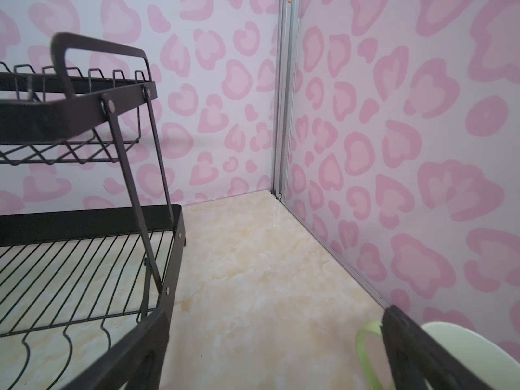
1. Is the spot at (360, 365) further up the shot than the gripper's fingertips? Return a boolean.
False.
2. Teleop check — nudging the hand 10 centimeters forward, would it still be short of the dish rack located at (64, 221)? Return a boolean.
True
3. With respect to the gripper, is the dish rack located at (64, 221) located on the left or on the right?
Left, judging by the image.
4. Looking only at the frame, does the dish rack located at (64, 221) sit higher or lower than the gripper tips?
In the frame, the dish rack located at (64, 221) appears higher than the gripper tips.
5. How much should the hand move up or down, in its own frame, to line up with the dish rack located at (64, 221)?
Go 9.5 centimeters down.
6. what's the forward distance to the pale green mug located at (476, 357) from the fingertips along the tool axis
Around 3.8 centimeters forward.
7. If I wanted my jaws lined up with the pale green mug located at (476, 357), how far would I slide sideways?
Maybe 15.8 centimeters right.
